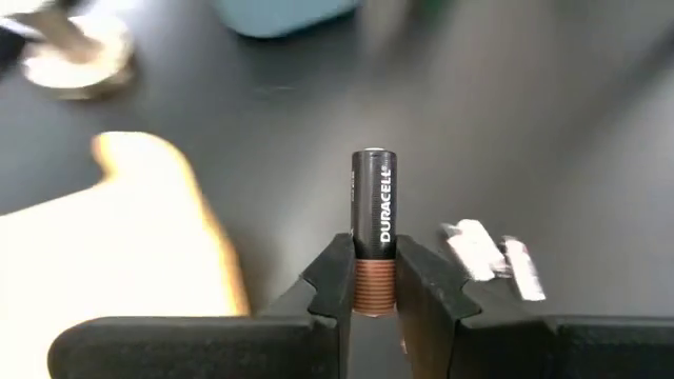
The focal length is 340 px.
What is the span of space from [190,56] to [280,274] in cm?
26.7

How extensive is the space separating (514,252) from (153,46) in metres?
0.431

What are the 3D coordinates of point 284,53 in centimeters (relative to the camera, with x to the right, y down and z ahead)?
(-6.1, -15.6, 37.8)

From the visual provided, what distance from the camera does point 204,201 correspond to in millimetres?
312

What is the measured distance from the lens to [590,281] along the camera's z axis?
0.280 m

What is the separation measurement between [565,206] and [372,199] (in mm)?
278

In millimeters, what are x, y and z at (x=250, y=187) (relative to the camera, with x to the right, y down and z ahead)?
(-83, -5, 316)

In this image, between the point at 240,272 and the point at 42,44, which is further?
the point at 42,44

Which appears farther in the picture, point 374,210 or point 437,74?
point 437,74

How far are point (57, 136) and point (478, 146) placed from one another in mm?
421

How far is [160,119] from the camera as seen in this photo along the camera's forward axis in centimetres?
34.7

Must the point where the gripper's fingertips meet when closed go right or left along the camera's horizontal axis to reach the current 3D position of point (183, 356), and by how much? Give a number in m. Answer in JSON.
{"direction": "left", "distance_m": 0.027}

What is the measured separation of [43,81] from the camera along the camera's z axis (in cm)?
35.3

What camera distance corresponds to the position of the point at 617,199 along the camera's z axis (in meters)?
0.307

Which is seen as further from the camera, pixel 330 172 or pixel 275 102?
pixel 275 102

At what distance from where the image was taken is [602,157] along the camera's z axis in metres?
0.323

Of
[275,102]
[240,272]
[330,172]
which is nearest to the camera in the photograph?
[240,272]

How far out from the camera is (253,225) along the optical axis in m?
0.302

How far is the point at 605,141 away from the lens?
33.0 cm

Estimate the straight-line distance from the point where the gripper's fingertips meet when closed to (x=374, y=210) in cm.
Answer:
1.5

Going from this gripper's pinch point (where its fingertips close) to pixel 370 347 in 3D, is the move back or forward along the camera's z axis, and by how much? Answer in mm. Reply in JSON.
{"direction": "forward", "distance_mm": 154}

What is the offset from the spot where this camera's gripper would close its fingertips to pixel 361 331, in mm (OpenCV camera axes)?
(7, 89, 158)

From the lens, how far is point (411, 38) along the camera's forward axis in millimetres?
384

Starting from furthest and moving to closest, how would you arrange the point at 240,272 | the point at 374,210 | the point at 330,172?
1. the point at 330,172
2. the point at 240,272
3. the point at 374,210

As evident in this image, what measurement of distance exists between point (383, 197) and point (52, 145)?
0.383 metres

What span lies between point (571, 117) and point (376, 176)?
331 mm

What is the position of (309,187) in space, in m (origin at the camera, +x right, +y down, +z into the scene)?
(-0.029, -0.005, 0.315)
